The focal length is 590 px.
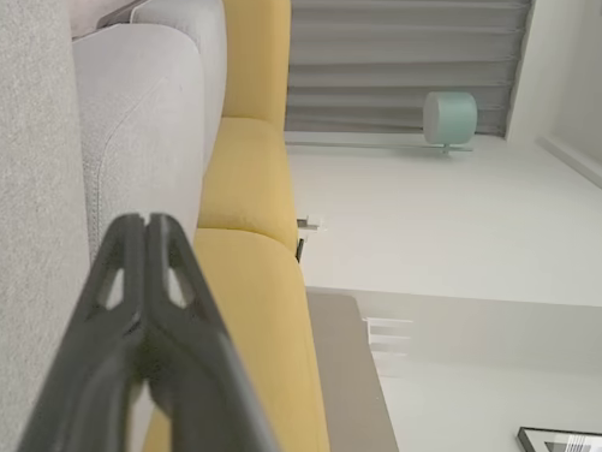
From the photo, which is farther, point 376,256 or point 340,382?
point 376,256

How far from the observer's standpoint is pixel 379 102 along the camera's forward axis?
3857 millimetres

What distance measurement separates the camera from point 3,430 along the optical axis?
235 millimetres

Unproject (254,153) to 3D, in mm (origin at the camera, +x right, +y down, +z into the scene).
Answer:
(-188, -296, 2406)

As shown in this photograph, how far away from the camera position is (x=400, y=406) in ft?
6.677

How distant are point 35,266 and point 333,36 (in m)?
3.594

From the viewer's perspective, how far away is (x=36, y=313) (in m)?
0.271

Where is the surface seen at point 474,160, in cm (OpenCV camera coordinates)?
(92.1, -37.1, 356.4)

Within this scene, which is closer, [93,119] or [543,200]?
[93,119]

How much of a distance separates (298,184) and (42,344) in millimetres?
2749

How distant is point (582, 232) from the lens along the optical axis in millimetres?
2790

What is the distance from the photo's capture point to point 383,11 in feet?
11.867

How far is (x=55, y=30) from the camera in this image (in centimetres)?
30.1

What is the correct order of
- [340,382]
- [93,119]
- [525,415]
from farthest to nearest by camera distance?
[525,415], [340,382], [93,119]

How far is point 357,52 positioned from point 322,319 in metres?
2.217

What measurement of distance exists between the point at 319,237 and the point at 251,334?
118.3 centimetres

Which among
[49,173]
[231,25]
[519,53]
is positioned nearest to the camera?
[49,173]

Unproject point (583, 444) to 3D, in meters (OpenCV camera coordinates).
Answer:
(0.794, 0.628, 1.983)

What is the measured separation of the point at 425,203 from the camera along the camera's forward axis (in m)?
2.933

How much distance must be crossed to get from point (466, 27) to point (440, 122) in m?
0.740

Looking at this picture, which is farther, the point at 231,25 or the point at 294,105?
the point at 294,105

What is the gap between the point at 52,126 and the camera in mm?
290

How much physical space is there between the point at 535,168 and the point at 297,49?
146.0 cm
